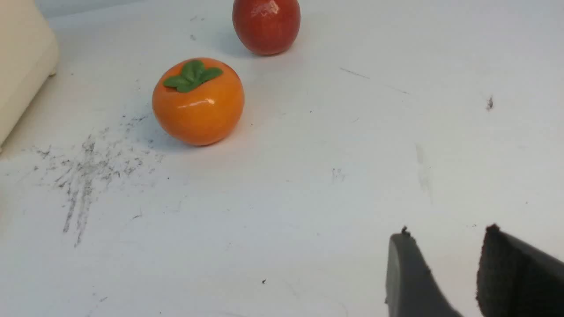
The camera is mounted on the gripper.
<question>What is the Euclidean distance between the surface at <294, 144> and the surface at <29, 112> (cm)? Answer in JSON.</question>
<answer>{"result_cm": 34.2}</answer>
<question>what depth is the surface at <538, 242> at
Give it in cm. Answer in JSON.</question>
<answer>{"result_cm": 24.3}</answer>
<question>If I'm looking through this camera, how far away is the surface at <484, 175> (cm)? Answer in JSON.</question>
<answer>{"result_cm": 28.9}</answer>
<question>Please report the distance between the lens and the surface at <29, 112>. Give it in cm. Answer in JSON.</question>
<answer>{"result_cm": 47.8}</answer>
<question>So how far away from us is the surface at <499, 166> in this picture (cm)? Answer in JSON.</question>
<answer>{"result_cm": 29.3}</answer>
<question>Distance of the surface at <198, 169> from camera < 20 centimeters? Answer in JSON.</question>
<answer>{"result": false}</answer>
